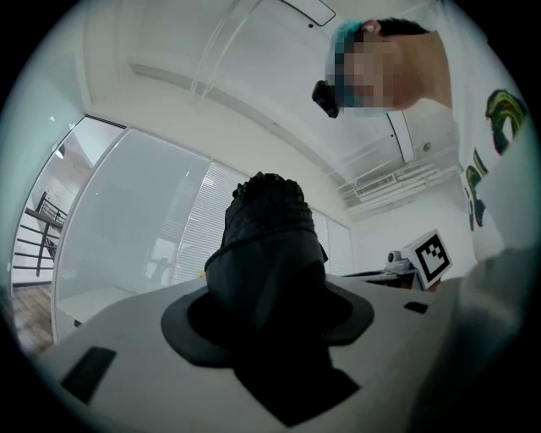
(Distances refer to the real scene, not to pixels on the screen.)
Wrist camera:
How far is the point at (243, 114) to the point at (237, 170)? No need to be exact.
=> 1.2 metres
In this picture, how far from the camera is the point at (369, 174)? No need to be exact.
=> 2.5 metres
As seen in the photo, which lies farther from the camera: the point at (189, 178) or the point at (352, 170)?
=> the point at (352, 170)
Please tell me the depth of the point at (237, 170) as seen from the camera. No need to be exact.
=> 1.5 metres
Estimate the distance between the camera and the point at (376, 227). No need to be exact.
=> 2.6 metres
Need depth of the point at (253, 106) from the camera. No need to be exact.
=> 1.5 metres
Estimate how far the point at (376, 227) lies from the point at (253, 106) in the physical scene. No need to be exact.
=> 3.6 metres
